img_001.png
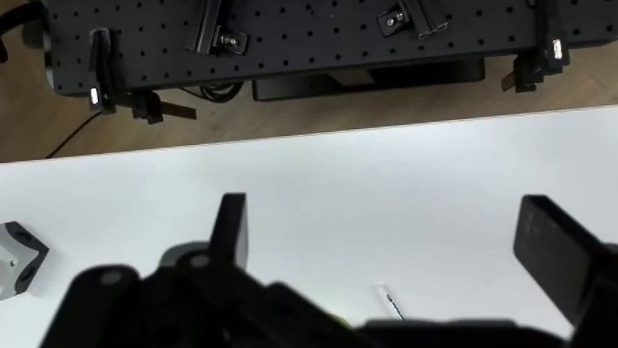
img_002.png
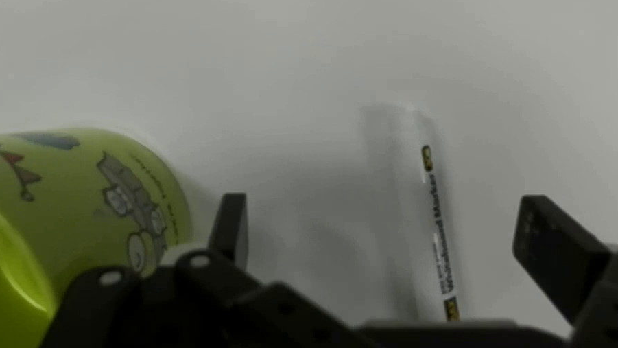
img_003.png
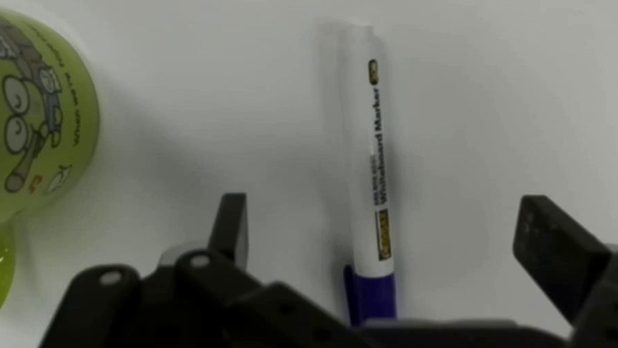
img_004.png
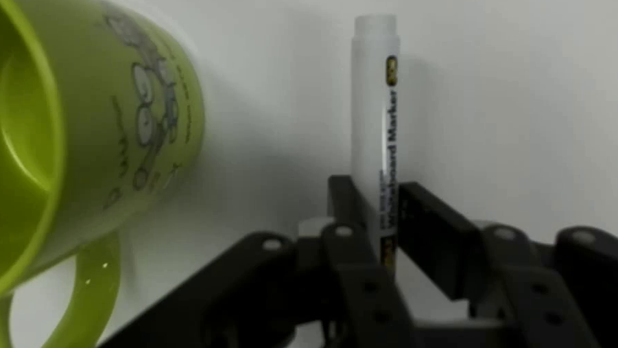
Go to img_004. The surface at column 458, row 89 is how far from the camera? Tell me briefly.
That's 180 millimetres.
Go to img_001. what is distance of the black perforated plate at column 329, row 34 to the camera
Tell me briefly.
It's roughly 563 millimetres from the lens.
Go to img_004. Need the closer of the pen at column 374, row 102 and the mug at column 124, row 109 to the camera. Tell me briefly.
The mug is nearer the lens.
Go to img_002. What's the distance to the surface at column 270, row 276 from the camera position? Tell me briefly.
Estimated at 202 millimetres.
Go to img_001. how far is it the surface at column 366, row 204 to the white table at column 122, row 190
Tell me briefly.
It's about 337 millimetres.
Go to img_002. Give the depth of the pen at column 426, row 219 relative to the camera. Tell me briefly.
Roughly 183 millimetres.
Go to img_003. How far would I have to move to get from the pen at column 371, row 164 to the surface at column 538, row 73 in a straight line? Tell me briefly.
Just about 72 millimetres.
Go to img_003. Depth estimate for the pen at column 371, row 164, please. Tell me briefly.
About 189 millimetres from the camera.
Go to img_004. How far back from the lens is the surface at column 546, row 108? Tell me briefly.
Estimated at 179 millimetres.
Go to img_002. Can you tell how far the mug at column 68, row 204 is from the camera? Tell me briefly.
Close to 134 millimetres.
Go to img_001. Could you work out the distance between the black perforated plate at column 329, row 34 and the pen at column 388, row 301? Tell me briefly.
It's about 325 millimetres.
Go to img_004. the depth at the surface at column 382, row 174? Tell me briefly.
155 millimetres.
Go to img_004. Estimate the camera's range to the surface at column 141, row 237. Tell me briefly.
201 millimetres, roughly.
